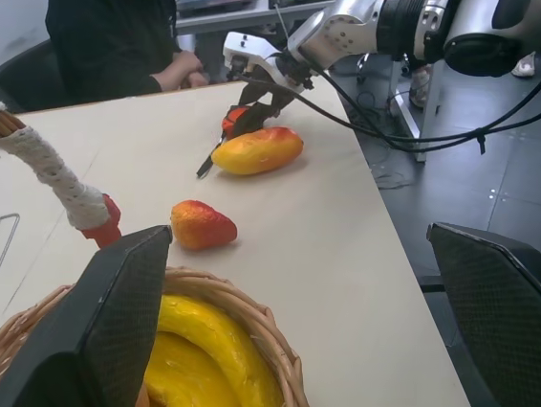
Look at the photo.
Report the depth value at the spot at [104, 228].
18.5 cm from the camera.

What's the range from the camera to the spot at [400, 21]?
Somewhere near 39.2 cm.

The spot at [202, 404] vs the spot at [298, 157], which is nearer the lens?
The spot at [202, 404], I think.

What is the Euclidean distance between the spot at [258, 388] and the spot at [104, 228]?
They're about 12.3 cm apart.

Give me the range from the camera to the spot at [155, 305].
Close to 8.7 cm.

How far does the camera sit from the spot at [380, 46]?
It's 41.6 cm away.

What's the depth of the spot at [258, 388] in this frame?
Looks like 21.2 cm.

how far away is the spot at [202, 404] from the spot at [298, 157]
About 37.4 cm apart.

